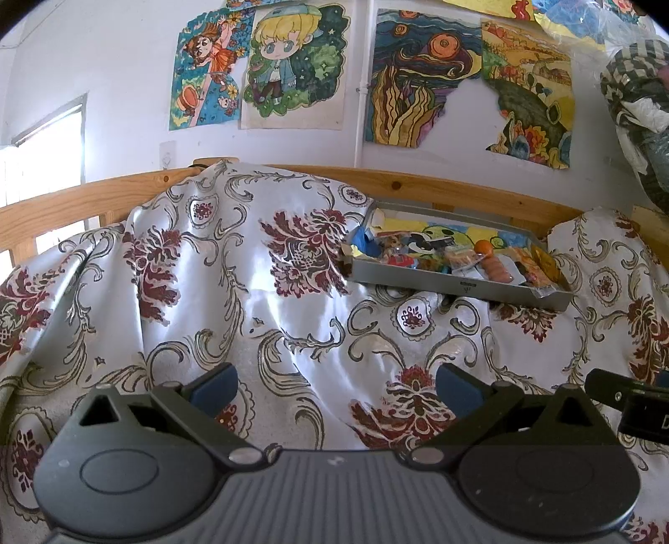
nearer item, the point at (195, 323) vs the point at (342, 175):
The point at (195, 323)
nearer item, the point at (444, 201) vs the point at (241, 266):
The point at (241, 266)
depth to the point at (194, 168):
61.7 cm
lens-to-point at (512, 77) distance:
51.8 cm
